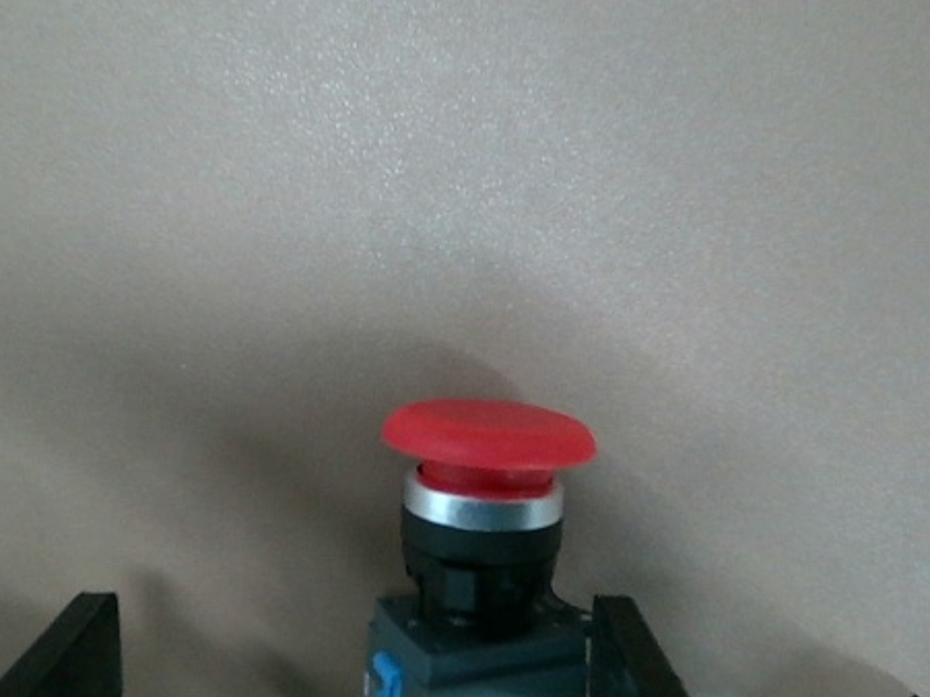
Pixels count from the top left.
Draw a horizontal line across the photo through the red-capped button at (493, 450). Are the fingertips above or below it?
In the photo, the fingertips are below the red-capped button at (493, 450).
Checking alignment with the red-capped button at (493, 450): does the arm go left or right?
Right, no doubt.
